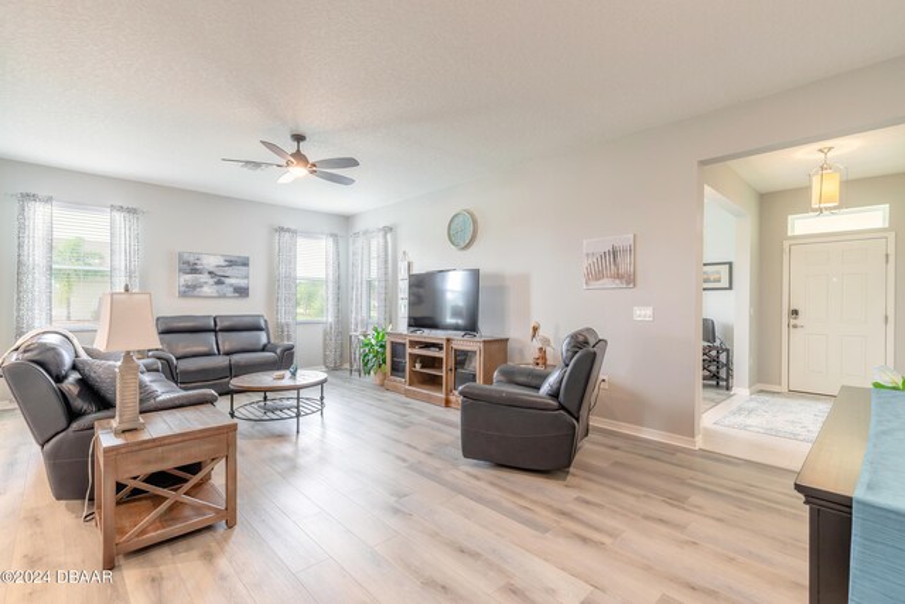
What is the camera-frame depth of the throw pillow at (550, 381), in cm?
285.0
